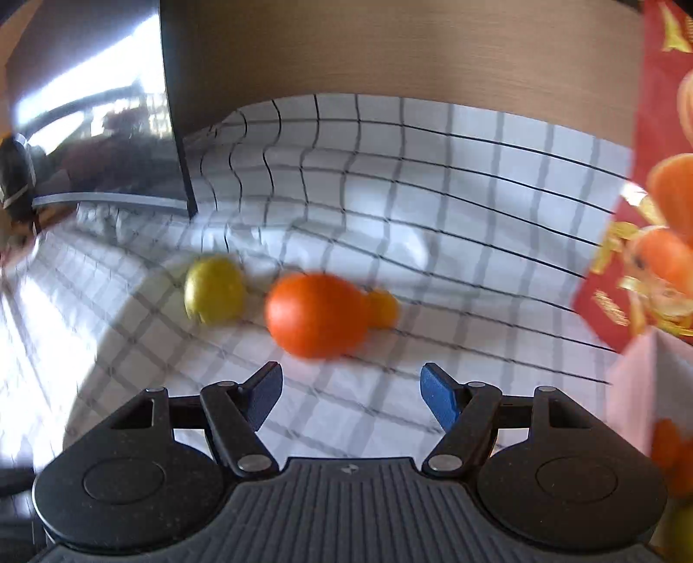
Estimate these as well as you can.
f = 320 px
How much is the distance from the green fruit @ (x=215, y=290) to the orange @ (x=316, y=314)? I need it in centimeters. Estimated: 10.8 centimeters.
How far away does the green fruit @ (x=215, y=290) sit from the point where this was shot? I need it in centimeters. 27.0 centimeters, roughly.
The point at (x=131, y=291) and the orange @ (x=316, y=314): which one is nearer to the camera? the orange @ (x=316, y=314)
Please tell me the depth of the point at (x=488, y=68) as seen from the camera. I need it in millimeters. Somewhere near 213 millimeters.
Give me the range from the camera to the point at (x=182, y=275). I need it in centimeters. Somewhere near 31.2 centimeters.
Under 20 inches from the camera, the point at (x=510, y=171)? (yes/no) yes
